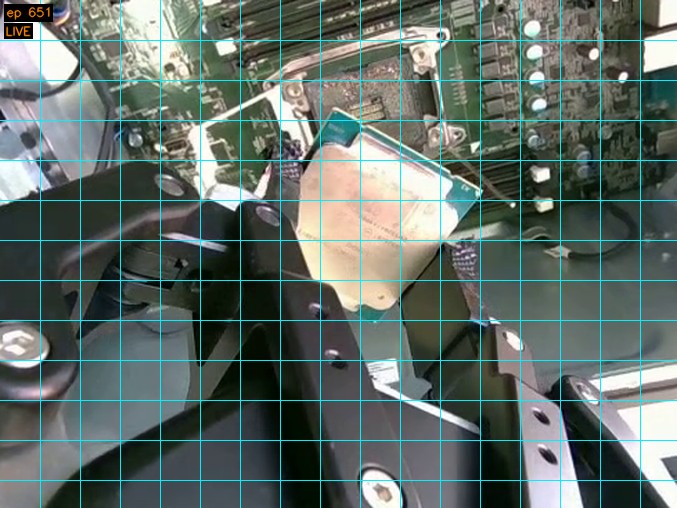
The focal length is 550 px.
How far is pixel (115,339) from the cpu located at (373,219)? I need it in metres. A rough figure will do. Approximately 0.27 metres
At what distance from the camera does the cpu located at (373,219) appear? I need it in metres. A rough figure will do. Approximately 0.14 metres
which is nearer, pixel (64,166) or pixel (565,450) Pixel (565,450)
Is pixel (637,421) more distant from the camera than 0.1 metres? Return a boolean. True
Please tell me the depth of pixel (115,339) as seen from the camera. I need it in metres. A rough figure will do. Approximately 0.36 metres
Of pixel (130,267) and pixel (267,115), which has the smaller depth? Pixel (130,267)
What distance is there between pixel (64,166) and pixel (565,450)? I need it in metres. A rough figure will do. Approximately 0.34 metres
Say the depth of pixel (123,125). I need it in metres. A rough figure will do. Approximately 0.32 metres
